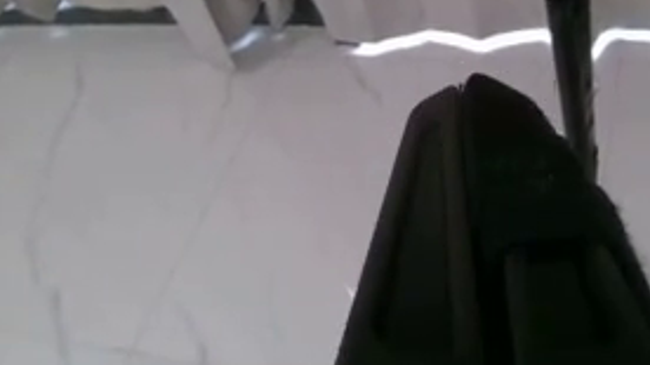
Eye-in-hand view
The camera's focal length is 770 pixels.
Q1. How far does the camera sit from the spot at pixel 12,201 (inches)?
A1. 70.5 inches

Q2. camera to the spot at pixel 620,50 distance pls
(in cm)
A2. 155.4 centimetres

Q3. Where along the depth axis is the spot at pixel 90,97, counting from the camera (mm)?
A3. 1947 millimetres

